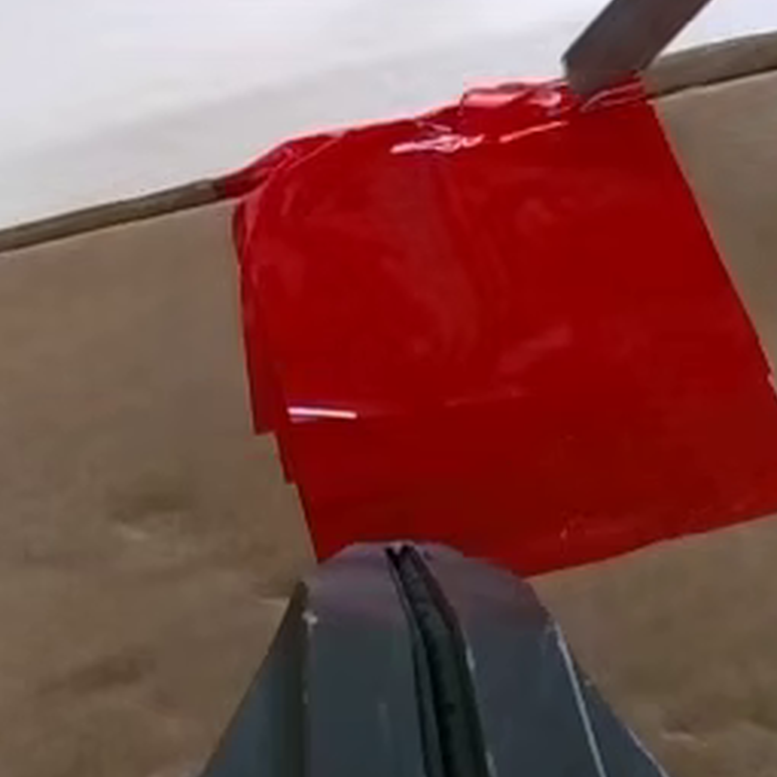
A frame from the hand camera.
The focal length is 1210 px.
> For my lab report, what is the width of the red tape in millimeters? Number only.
52
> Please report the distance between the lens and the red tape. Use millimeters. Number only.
126
